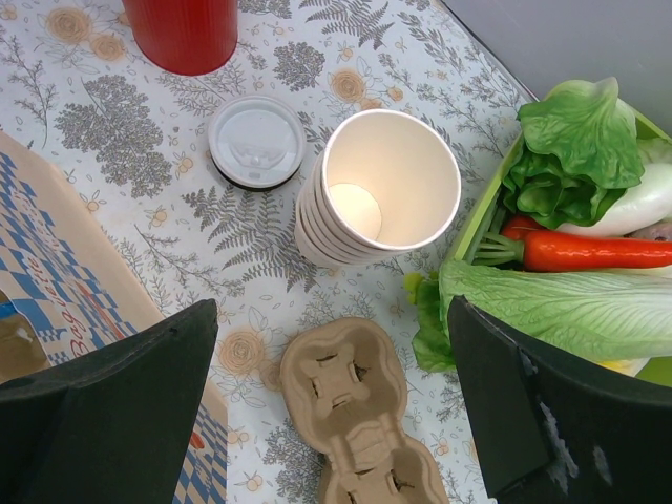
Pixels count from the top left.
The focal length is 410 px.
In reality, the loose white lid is 3.6 in wide.
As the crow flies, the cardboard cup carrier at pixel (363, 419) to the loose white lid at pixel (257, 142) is 10.9 in.
